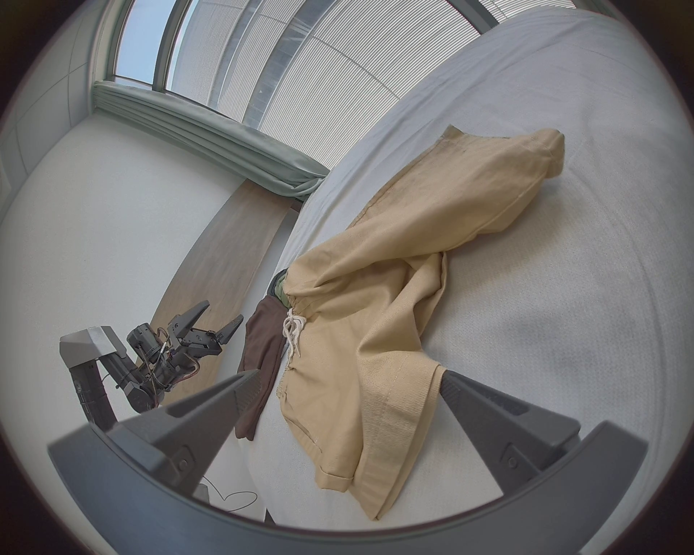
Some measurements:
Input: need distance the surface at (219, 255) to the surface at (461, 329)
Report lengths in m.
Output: 1.126 m
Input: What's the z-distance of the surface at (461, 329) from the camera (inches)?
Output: 4.9 in
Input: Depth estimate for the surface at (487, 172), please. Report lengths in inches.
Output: 3.7 in
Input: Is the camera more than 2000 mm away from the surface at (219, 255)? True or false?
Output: false
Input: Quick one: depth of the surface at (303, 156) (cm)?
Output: 109.5 cm
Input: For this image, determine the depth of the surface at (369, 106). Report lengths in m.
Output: 0.836 m
